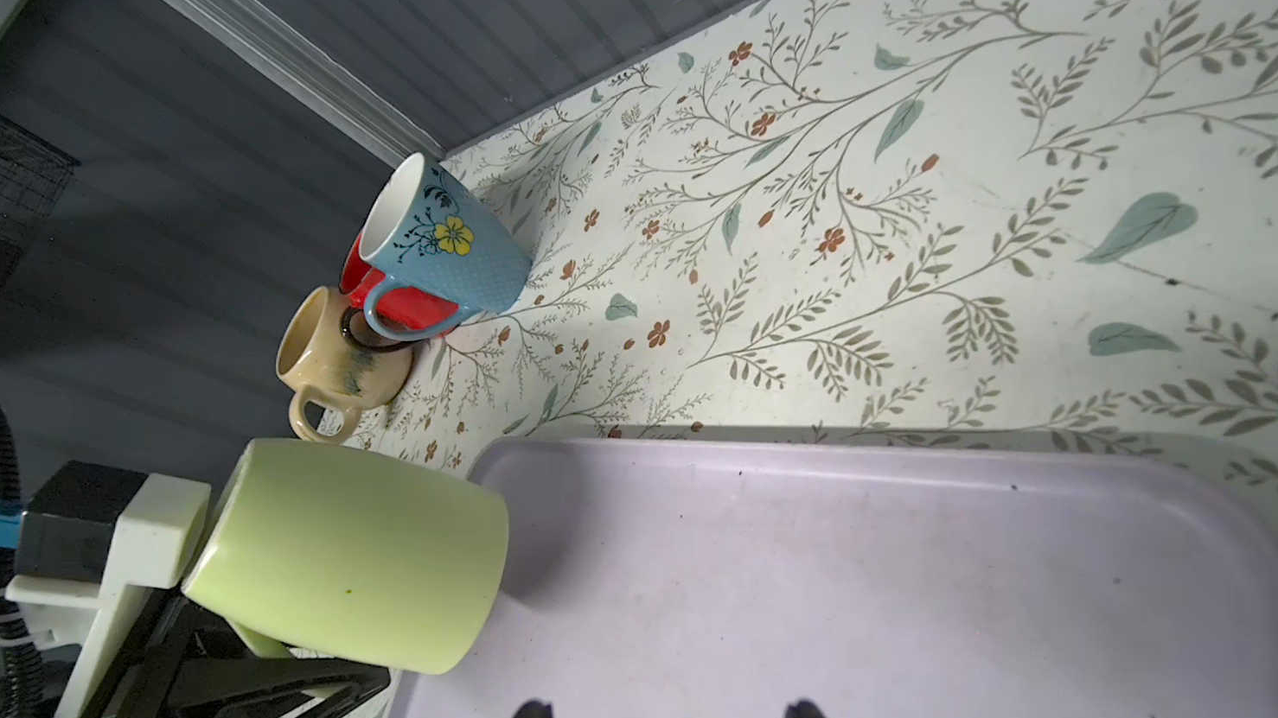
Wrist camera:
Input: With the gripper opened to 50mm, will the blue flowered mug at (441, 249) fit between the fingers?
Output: Nope.
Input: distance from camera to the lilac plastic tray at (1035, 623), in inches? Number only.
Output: 6.8
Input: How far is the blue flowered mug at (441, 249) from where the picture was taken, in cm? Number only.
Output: 40.3
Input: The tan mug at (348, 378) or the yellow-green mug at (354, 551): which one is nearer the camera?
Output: yellow-green mug
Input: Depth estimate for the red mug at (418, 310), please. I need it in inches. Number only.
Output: 17.5
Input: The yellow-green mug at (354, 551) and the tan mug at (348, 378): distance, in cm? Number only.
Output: 31.9
